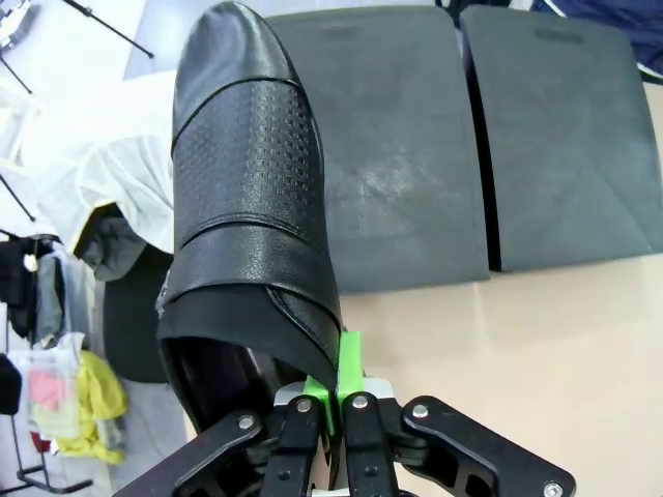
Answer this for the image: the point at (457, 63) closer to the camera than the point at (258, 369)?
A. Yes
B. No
B. No
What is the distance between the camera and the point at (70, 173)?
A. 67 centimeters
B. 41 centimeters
A. 67 centimeters
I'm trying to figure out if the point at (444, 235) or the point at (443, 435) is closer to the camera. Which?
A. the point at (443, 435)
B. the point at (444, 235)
A. the point at (443, 435)
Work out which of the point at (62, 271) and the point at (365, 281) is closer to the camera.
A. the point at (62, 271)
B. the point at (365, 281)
B. the point at (365, 281)
